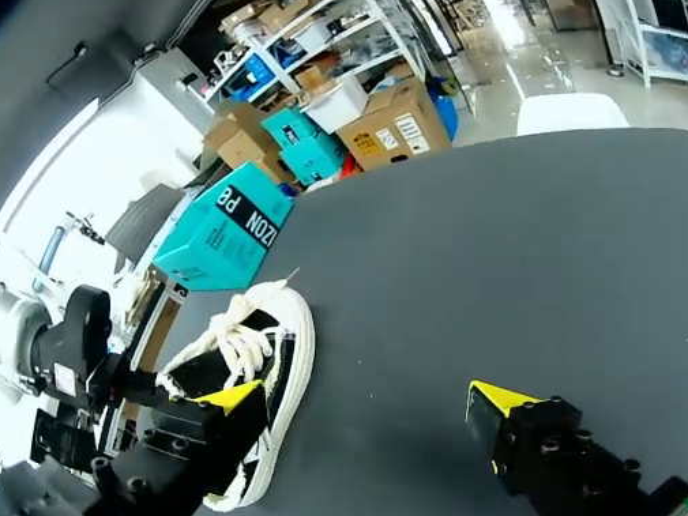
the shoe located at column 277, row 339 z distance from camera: 25.0 cm
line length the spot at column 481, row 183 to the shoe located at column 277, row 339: 31.5 cm
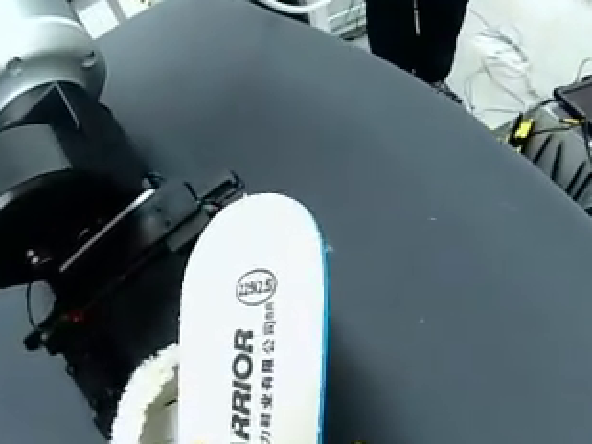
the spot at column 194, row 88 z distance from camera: 32.7 cm
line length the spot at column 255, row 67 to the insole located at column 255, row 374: 28.2 cm
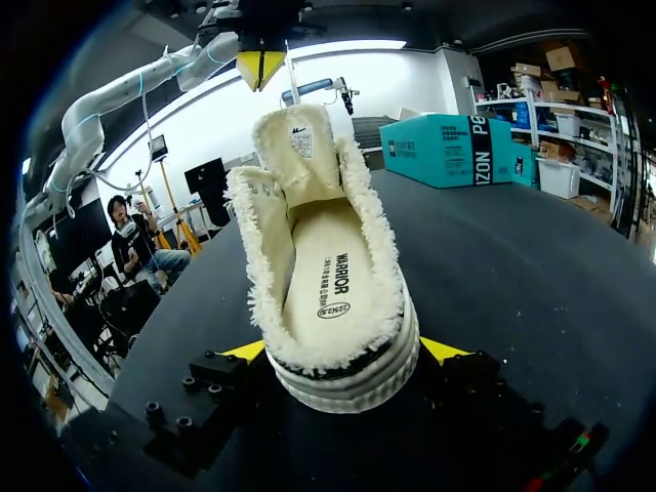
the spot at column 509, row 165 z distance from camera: 34.1 cm
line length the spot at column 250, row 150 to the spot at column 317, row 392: 363.5 cm
